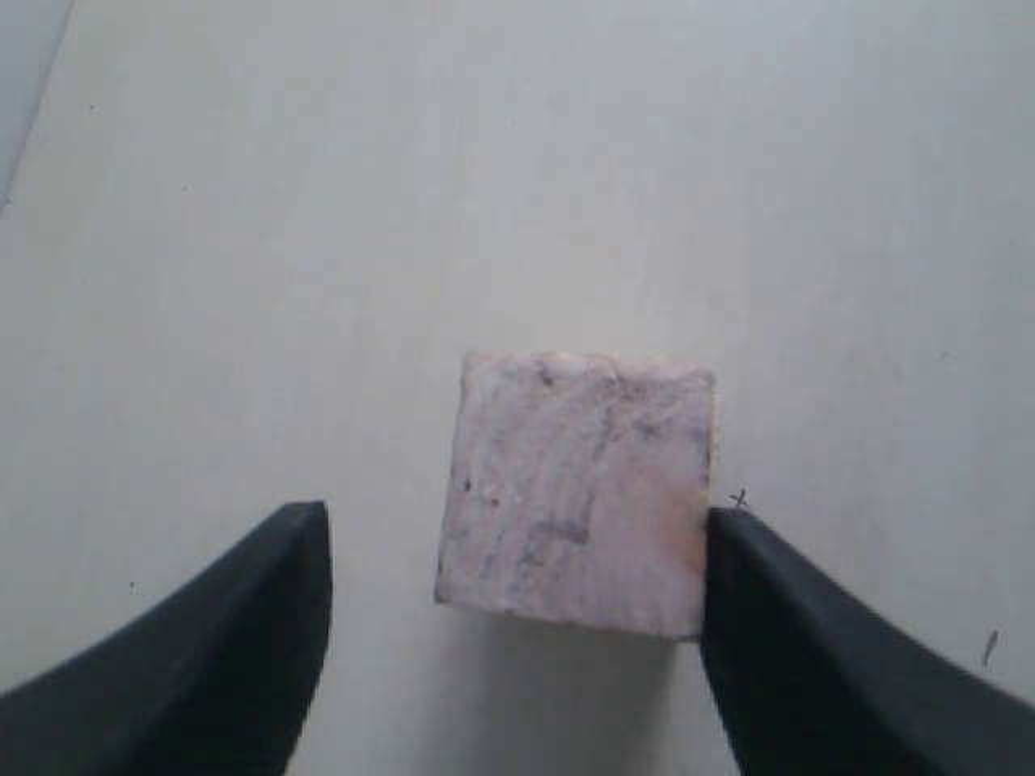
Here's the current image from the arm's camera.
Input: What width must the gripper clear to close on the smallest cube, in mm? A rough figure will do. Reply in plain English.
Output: The smallest cube measures 39 millimetres across.
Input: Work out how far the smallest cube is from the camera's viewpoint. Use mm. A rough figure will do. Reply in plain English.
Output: The camera's distance to the smallest cube comes out to 120 millimetres.
